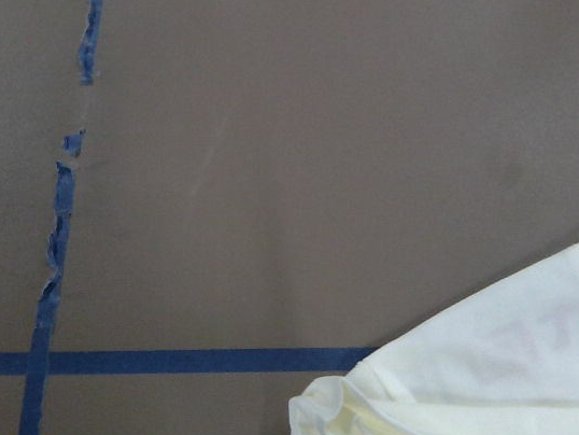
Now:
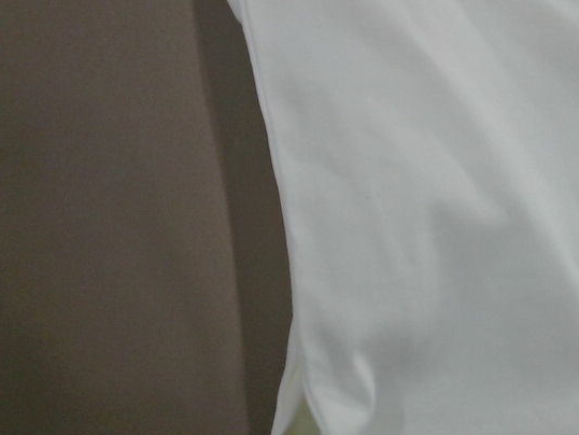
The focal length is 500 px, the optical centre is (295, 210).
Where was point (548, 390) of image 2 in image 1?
out of view
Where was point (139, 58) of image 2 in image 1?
out of view
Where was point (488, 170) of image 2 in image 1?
out of view
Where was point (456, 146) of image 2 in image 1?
out of view
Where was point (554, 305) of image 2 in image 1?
out of view
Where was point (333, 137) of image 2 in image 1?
out of view
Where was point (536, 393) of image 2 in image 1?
out of view
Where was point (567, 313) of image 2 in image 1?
out of view
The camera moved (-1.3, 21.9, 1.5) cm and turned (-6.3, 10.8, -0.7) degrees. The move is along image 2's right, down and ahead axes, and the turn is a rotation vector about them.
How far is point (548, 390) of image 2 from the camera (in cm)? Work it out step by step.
In image 1: out of view, so can't triangulate
Estimated depth ≈ 18.7 cm
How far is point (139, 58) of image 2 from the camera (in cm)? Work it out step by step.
In image 1: out of view, so can't triangulate
Estimated depth ≈ 19.0 cm
